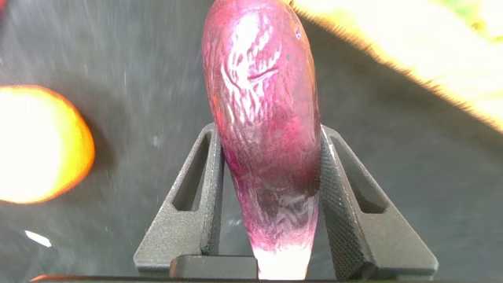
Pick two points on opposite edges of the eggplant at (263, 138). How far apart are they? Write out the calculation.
True size ≈ 3.9 cm
Opposite edges: (221, 143), (320, 132)
Size in the image = sqrt((320 - 221)^2 + (143 - 132)^2) = 100 px
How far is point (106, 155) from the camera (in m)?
0.21
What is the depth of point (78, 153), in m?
0.17
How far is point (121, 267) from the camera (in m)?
0.23
